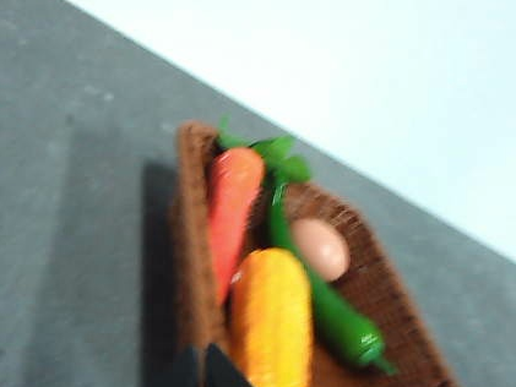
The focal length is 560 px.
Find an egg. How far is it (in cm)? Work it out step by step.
Location: (321, 247)
Opposite edges: (302, 217), (344, 273)
Span in the image = √((344 − 302)² + (273 − 217)²) = 70 px
Actual span ≈ 5.7 cm
Distance = focal length × actual span ÷ span in the image = 560 × 5.7 ÷ 70 = 45.6 cm
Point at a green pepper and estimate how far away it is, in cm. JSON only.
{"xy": [340, 317], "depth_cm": 38.8}
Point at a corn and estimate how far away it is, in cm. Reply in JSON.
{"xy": [271, 328], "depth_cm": 30.0}
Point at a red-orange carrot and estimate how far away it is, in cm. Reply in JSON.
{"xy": [232, 213], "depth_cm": 38.8}
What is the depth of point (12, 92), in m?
0.452
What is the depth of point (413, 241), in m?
0.753
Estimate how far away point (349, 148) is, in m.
0.842
